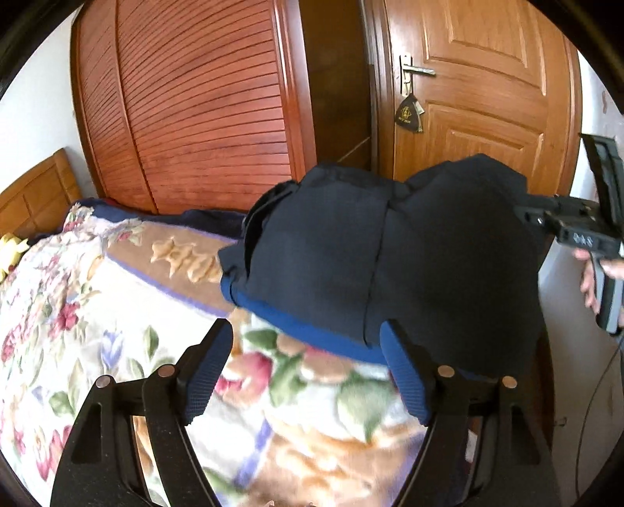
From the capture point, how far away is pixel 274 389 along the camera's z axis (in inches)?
10.00

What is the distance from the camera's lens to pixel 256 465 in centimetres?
19.2

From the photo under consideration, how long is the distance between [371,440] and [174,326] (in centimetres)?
33.9

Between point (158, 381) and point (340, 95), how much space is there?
1.939ft

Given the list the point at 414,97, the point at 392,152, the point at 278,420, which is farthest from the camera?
the point at 392,152

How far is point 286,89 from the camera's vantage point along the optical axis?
0.347 m

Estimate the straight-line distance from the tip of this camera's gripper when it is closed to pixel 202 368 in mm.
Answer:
65

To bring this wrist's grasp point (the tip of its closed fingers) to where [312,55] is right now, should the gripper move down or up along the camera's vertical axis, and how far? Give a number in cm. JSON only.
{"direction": "up", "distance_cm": 39.6}

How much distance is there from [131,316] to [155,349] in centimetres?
10.8

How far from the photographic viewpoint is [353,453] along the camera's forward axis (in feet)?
0.598

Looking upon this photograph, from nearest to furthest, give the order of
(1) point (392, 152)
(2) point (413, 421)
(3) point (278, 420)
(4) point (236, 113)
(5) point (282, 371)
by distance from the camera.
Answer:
(2) point (413, 421), (3) point (278, 420), (5) point (282, 371), (4) point (236, 113), (1) point (392, 152)

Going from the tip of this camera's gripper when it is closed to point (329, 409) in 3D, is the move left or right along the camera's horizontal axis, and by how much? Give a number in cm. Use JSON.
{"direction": "right", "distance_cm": 2.5}

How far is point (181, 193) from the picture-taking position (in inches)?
27.03

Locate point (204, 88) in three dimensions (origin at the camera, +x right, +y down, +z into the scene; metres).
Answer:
(-0.231, -0.395, 0.407)

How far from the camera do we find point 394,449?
0.573 ft

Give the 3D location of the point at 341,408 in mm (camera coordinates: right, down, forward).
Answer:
(37, 154, 218)

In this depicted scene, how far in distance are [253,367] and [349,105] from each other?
2.030ft

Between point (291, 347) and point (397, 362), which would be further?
point (291, 347)

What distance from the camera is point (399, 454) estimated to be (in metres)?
0.170

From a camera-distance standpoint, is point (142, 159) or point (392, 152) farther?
point (392, 152)

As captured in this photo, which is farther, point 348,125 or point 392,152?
point 392,152

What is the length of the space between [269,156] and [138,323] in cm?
42.9

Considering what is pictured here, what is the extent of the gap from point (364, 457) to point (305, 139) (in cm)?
48.4

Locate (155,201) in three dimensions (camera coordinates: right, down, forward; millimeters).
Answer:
(-588, -236, 790)

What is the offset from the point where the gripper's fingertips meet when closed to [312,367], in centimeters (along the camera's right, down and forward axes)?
(0.8, 8.7, 12.9)

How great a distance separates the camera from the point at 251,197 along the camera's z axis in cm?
57.1

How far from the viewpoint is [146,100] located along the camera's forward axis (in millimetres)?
487
